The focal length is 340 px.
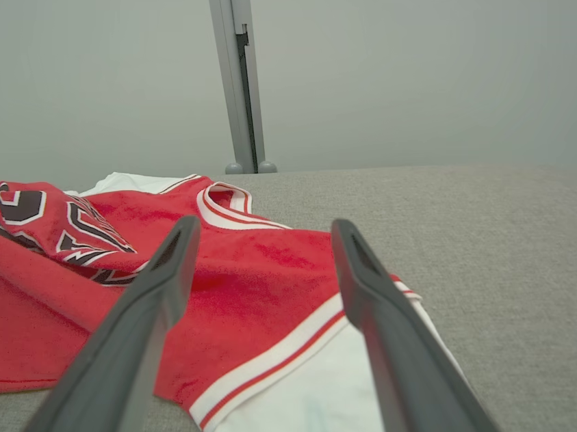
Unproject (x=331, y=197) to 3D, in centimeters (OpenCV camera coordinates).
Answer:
(4.3, -2.0, 34.5)

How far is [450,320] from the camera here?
0.211 metres

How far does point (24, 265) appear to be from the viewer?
19.8 cm

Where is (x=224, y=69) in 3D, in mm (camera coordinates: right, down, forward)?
(-117, -269, 601)

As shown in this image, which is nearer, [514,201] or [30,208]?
[30,208]

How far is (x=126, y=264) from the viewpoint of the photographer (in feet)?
0.694

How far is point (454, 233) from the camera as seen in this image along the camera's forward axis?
0.926ft

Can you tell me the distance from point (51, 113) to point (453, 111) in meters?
0.791

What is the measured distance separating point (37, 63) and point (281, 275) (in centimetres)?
70.8

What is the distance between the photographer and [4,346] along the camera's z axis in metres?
0.197

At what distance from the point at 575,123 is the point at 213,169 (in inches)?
27.14

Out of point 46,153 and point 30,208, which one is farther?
point 46,153

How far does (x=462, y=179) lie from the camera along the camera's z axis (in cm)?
36.8

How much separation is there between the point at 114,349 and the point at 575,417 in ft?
0.699

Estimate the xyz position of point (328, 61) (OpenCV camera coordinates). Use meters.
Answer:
(0.069, -0.270, 0.584)

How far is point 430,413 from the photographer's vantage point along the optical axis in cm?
6.0

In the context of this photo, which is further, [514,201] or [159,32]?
[159,32]

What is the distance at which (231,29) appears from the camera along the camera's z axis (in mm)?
566

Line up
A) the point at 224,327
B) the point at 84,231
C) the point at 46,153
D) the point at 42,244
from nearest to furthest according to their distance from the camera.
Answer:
the point at 224,327, the point at 42,244, the point at 84,231, the point at 46,153

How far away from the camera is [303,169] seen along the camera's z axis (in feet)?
2.309

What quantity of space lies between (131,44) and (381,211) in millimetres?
547

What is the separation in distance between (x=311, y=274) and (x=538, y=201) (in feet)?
0.840

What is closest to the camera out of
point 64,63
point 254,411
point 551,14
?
point 254,411
